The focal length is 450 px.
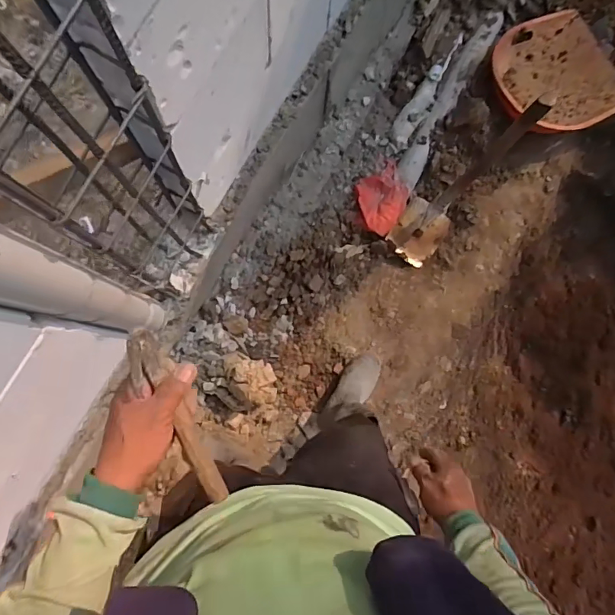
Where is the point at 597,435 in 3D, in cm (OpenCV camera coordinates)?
(118.6, 52.3, 185.7)

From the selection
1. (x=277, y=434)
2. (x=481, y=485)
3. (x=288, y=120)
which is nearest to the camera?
(x=288, y=120)

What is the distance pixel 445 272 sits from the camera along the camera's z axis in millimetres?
1375

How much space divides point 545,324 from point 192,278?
1.388 meters

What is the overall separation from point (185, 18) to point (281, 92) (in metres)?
0.532

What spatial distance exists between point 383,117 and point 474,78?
0.310 meters

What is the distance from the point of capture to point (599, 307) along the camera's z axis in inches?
68.57

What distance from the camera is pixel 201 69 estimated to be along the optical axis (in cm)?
65.1

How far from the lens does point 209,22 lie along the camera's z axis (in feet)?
1.995

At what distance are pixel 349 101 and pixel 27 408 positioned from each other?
45.96 inches

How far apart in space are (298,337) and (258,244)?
0.301 meters

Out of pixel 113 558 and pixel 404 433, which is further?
pixel 404 433

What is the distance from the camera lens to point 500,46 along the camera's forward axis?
1448 mm

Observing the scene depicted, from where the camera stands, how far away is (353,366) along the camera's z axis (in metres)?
1.314

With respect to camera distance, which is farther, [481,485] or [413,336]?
[481,485]

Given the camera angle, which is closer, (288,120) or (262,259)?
(288,120)

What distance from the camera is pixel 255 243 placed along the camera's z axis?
1.347 metres

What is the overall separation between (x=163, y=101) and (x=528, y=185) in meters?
1.214

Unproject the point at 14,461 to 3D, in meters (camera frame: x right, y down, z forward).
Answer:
(-0.525, 0.276, 0.813)

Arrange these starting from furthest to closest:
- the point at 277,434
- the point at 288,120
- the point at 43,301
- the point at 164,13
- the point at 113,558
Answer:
1. the point at 277,434
2. the point at 288,120
3. the point at 43,301
4. the point at 164,13
5. the point at 113,558

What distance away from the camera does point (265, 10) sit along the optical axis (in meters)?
0.740

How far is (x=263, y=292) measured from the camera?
4.425ft

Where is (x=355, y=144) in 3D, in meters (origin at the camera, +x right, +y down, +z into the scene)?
(0.159, -0.534, 1.486)
